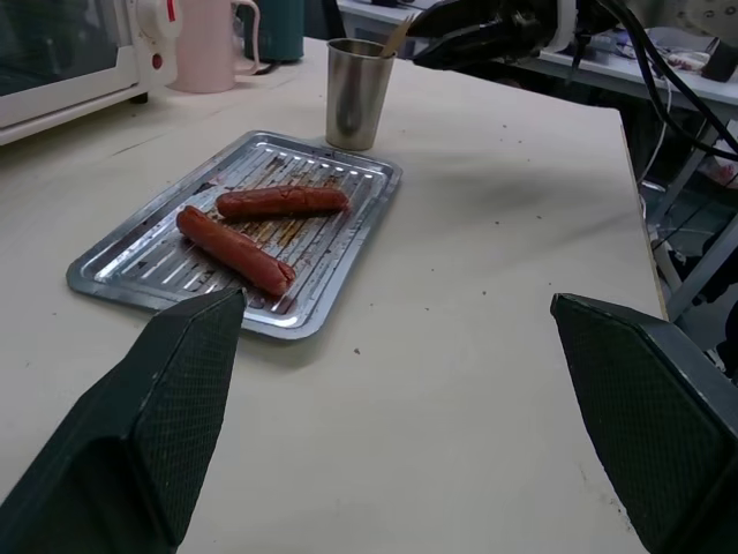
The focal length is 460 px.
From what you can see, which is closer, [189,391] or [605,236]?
[189,391]

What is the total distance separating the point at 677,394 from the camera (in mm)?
63

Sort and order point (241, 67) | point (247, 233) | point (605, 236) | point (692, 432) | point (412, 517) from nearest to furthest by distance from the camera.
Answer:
point (692, 432)
point (412, 517)
point (247, 233)
point (605, 236)
point (241, 67)

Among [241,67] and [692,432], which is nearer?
[692,432]

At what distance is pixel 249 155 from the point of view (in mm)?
382

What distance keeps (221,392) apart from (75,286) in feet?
0.61

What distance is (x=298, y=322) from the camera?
22.7 centimetres

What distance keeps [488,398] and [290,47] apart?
572mm

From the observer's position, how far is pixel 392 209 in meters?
0.35

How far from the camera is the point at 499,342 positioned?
24.9 cm

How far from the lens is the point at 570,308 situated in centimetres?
9.6

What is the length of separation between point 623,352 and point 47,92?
377 millimetres

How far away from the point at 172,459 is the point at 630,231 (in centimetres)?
40.9

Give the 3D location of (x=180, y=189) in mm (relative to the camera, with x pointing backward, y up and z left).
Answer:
(-314, 63, 128)

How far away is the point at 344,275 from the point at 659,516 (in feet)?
0.67

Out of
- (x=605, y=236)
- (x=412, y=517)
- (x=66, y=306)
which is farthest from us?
(x=605, y=236)

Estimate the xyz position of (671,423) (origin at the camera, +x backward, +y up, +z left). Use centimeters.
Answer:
(-6.4, -2.0, -4.4)

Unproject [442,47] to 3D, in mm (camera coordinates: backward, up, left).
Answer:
(-352, 183, -61)

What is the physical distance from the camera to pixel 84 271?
238 mm

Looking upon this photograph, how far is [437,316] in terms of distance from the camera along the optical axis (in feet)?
0.85

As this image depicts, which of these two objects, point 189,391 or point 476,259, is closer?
point 189,391

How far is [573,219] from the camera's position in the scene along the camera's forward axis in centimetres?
37.9

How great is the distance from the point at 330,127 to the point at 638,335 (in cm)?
40.2
